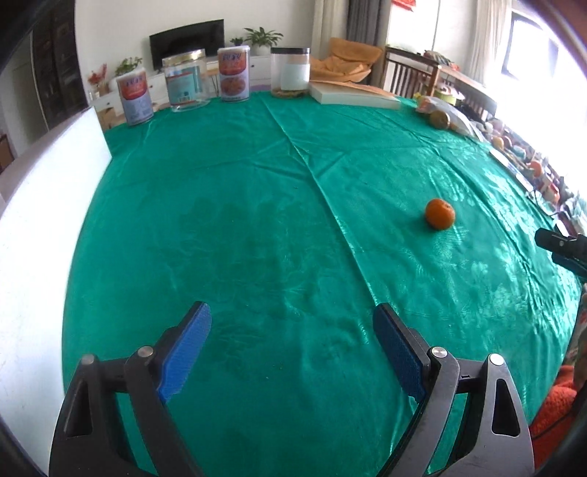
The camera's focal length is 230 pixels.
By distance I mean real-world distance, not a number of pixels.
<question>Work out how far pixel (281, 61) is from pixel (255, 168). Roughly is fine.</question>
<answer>30cm</answer>
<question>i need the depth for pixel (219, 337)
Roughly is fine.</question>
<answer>12cm</answer>
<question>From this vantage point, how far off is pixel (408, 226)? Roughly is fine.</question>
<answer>19cm</answer>
